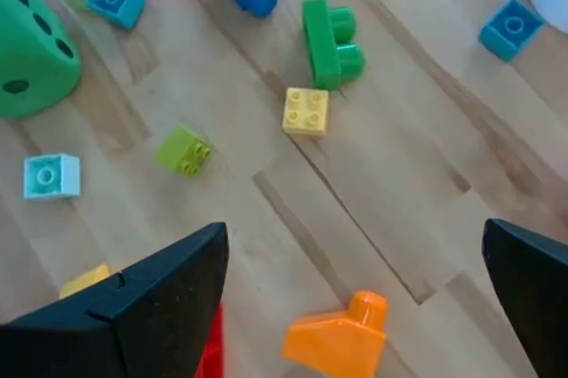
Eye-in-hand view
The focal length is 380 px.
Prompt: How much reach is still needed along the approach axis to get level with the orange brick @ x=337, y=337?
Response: Roughly 4.1 in.

